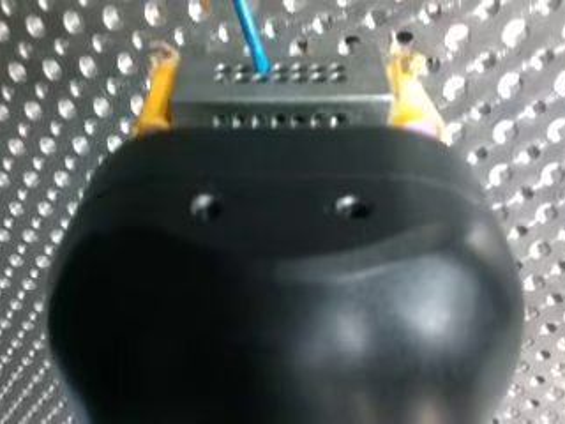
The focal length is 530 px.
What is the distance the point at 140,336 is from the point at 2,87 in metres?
0.226

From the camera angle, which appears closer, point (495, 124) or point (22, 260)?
point (495, 124)

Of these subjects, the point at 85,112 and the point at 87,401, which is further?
the point at 85,112

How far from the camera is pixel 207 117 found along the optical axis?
11.6 cm

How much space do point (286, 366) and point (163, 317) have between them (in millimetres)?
17

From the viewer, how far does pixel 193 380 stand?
0.222ft

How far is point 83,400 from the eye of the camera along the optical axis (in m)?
0.075

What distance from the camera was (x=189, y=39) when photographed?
22.1cm

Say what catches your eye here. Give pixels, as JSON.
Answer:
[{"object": "connector", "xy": [251, 39]}]

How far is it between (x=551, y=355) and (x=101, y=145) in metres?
0.232

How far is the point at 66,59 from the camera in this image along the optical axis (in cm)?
23.6

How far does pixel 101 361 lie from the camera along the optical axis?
0.072 meters

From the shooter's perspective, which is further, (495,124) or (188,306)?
(495,124)

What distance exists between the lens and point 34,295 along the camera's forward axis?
0.303 m

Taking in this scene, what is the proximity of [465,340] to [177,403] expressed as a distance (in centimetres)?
3.9

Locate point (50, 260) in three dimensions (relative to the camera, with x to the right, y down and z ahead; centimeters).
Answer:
(-12.9, 2.7, 29.0)

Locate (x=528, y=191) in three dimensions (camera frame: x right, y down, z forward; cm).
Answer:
(9.9, -0.8, 21.9)

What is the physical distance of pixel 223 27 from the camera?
216mm
